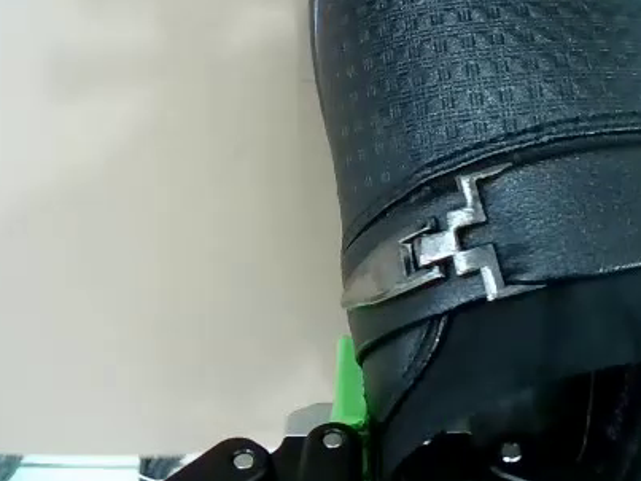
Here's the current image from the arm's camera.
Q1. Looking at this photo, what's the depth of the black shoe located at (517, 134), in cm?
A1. 9.2 centimeters.

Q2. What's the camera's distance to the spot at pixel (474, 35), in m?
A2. 0.097 meters.

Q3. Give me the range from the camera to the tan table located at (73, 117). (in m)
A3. 0.176 meters.

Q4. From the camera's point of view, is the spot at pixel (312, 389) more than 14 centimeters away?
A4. Yes.

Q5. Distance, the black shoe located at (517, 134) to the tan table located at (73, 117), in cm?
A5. 14.4 centimeters.

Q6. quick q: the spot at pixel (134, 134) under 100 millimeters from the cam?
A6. No.

